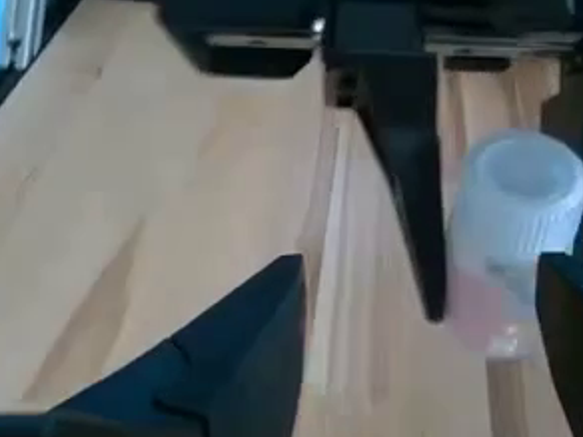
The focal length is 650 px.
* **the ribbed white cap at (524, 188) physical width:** 3cm
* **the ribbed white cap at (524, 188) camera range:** 17cm
